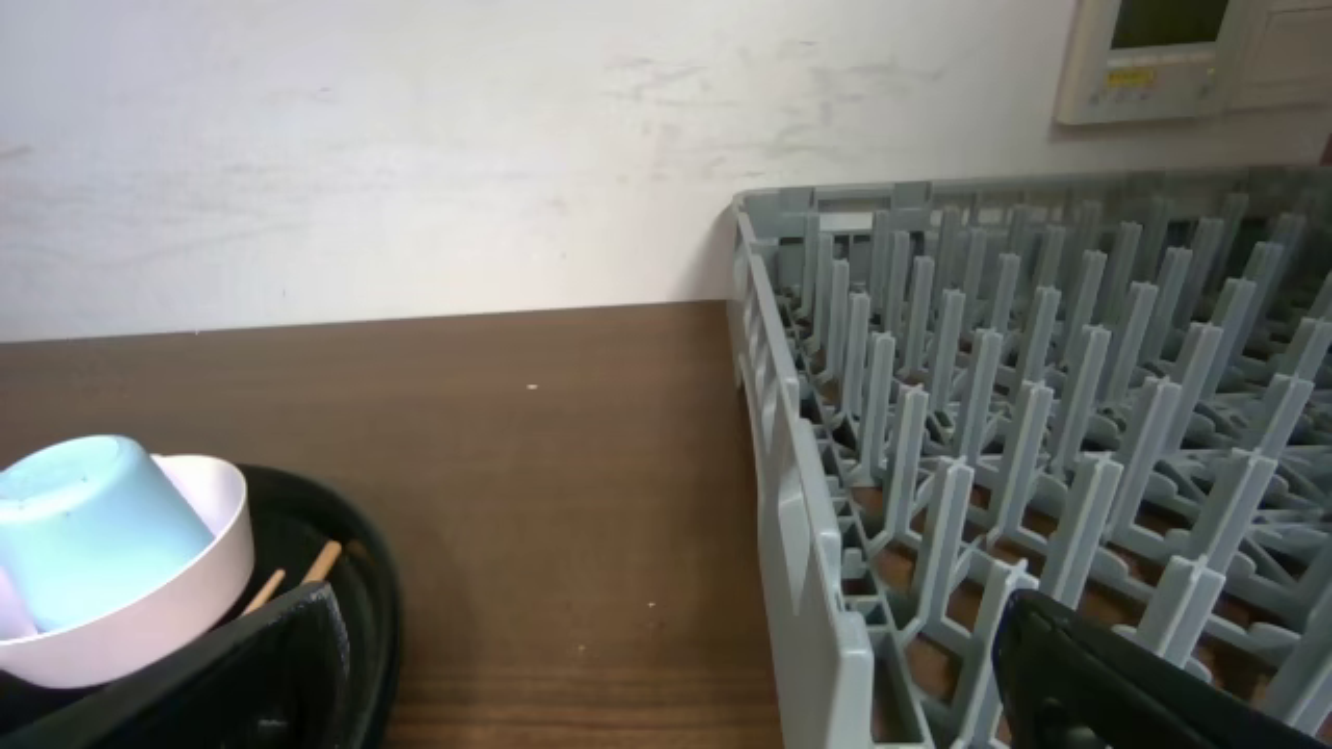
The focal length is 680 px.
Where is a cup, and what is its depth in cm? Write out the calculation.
Pixel: (105, 531)
Opposite edges: (47, 447), (134, 599)
Span in the image = sqrt((134 - 47)^2 + (599 - 447)^2) = 175 px
Real span ≈ 8.0 cm
Depth = focal length * real span / span in the image = 680 * 8.0 / 175 = 31.1 cm
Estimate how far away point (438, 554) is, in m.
0.362
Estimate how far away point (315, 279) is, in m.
0.630
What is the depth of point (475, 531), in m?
0.375
